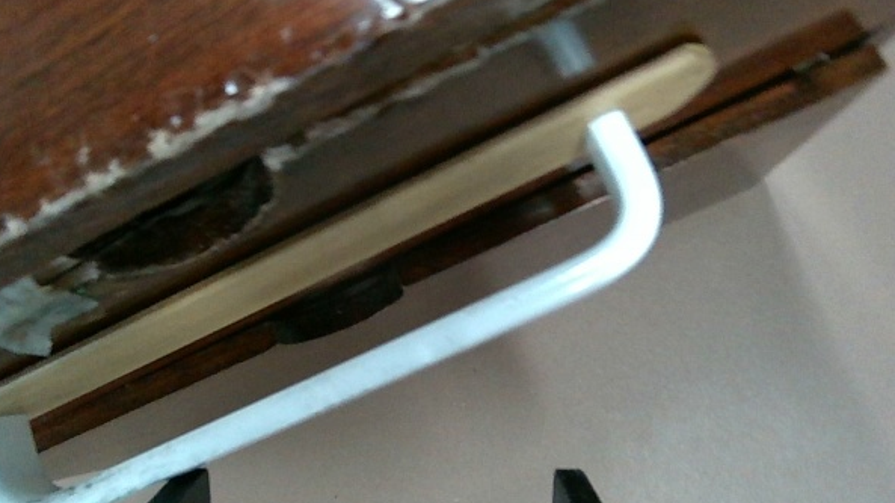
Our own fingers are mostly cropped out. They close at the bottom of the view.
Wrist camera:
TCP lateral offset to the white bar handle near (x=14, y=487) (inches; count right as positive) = -3
